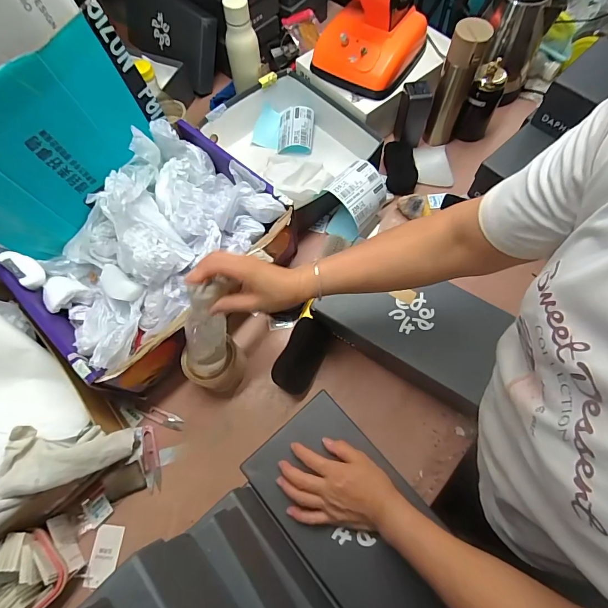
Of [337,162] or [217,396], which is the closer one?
[217,396]

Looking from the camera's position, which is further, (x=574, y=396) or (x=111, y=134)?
(x=111, y=134)

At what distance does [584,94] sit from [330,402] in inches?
26.49

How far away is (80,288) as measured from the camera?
60.7 centimetres

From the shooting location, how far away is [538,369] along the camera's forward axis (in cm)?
30.7

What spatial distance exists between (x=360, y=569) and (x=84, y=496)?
434 mm

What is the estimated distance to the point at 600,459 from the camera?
228 mm

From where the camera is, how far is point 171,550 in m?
0.28

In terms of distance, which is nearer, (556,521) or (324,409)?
(556,521)

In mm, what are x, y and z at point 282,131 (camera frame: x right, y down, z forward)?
(-49, -390, 816)

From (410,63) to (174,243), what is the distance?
599mm

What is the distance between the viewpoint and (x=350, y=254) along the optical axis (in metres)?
0.45

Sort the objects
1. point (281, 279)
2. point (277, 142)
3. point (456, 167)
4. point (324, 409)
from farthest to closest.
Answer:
1. point (277, 142)
2. point (456, 167)
3. point (324, 409)
4. point (281, 279)

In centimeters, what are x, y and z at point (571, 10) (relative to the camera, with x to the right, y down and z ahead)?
(64.8, -71.4, 85.2)

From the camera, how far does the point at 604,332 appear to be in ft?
0.76

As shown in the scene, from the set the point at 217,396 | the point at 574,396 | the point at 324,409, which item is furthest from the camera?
the point at 217,396

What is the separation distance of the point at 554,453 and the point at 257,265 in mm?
343

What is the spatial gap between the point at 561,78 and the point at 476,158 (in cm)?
19.3

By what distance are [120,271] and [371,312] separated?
0.42 metres

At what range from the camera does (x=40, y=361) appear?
0.56 metres

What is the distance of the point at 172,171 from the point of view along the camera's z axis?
0.60 metres

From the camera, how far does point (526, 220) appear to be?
31.7 cm

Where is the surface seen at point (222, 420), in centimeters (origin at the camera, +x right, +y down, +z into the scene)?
(-13.9, 20.0, 63.8)
